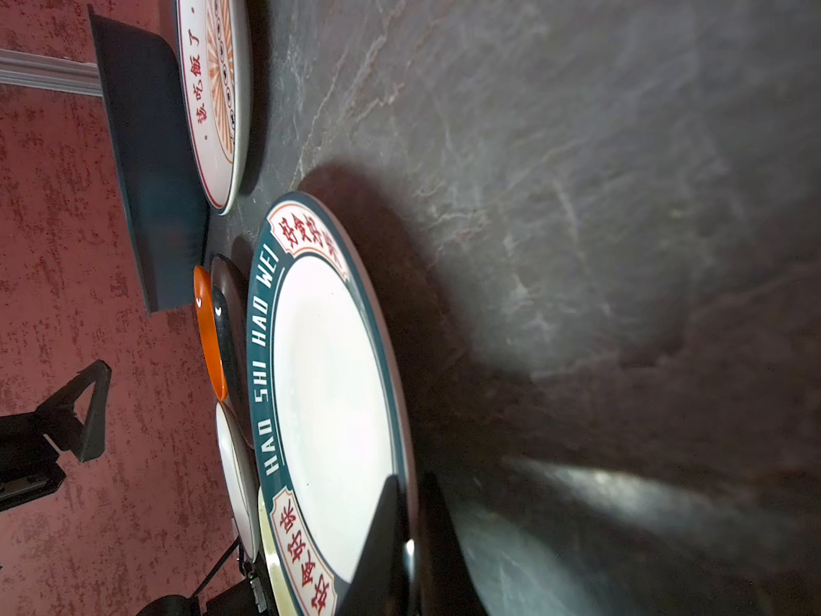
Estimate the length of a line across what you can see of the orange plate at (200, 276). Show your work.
Actual size ≈ 15.0 cm
Edges: (199, 266), (219, 400)
Size in the image = sqrt((219 - 199)^2 + (400 - 266)^2) = 135 px
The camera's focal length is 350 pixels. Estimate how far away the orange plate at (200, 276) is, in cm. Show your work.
Depth = focal length * actual size / size in the image = 350 * 15.0 / 135 = 38.9 cm
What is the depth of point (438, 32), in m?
0.086
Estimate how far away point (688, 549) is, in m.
0.059
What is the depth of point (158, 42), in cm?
37.9
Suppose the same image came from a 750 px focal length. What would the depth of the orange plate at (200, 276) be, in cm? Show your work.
Depth = focal length * actual size / size in the image = 750 * 15.0 / 135 = 83.3 cm
